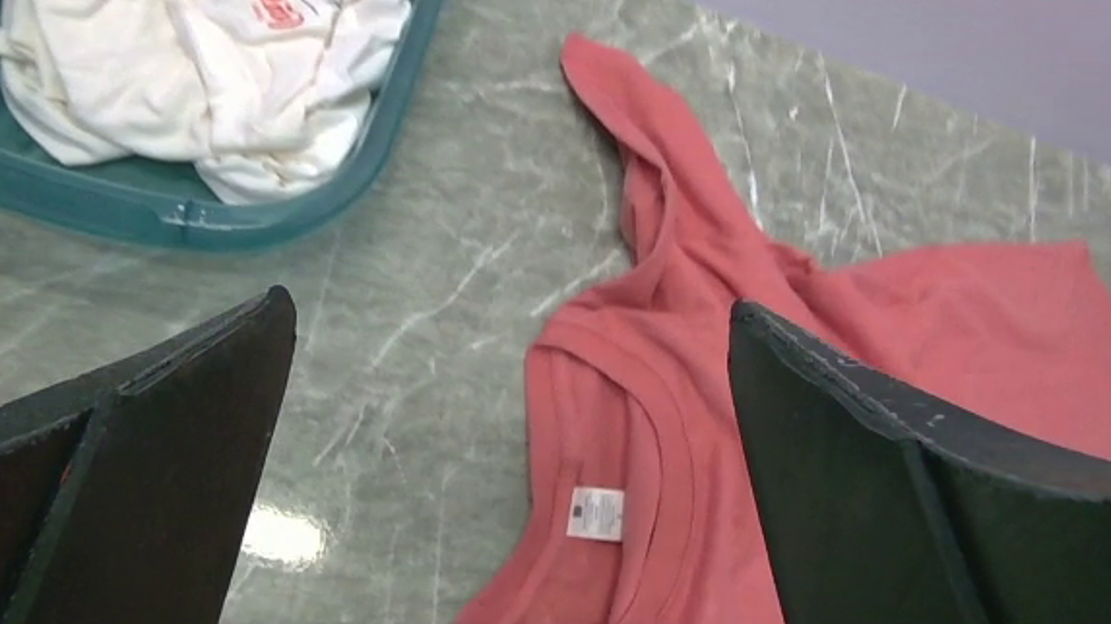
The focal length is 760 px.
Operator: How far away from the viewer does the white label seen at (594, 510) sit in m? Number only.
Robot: 0.407
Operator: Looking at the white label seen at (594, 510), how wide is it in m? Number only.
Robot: 0.028
